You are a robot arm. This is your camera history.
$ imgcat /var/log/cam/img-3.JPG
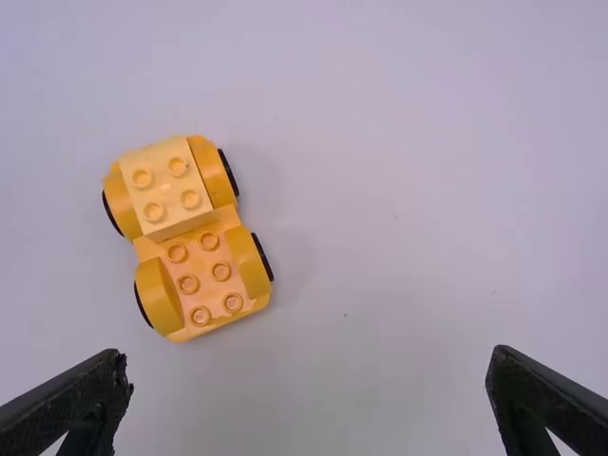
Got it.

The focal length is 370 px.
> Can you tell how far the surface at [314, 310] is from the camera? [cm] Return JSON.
{"result_cm": 20}
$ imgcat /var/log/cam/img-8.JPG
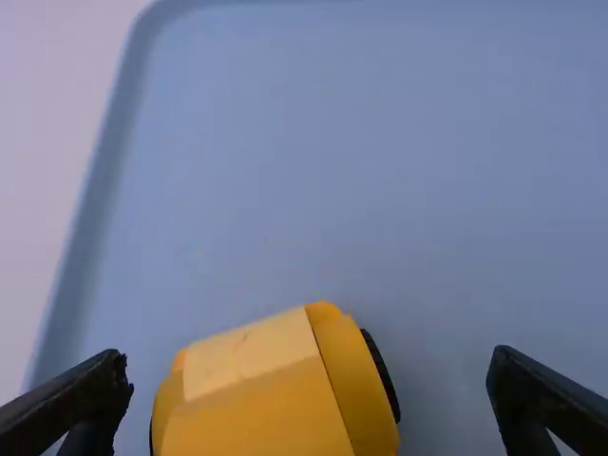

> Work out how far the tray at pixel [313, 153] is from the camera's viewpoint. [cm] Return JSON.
{"result_cm": 16}
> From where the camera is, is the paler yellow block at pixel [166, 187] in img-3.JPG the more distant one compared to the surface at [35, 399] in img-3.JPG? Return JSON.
{"result": true}
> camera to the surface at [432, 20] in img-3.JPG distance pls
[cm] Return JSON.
{"result_cm": 25}
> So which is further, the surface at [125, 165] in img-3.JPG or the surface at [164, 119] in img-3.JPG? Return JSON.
{"result": "surface at [164, 119] in img-3.JPG"}
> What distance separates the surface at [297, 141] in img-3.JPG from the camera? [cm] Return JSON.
{"result_cm": 22}
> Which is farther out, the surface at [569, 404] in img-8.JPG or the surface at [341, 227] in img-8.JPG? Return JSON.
{"result": "surface at [341, 227] in img-8.JPG"}
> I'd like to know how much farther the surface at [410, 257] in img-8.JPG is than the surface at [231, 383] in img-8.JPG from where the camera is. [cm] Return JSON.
{"result_cm": 5}
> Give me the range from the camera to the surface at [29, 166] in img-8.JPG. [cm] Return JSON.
{"result_cm": 17}
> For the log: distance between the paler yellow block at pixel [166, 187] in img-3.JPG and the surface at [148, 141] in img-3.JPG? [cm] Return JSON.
{"result_cm": 6}
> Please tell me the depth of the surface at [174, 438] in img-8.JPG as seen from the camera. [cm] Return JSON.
{"result_cm": 7}
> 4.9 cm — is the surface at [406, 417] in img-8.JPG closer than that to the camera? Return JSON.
{"result": false}
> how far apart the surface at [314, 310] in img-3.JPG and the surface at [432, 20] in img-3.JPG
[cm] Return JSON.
{"result_cm": 20}
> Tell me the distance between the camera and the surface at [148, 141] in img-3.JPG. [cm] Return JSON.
{"result_cm": 21}
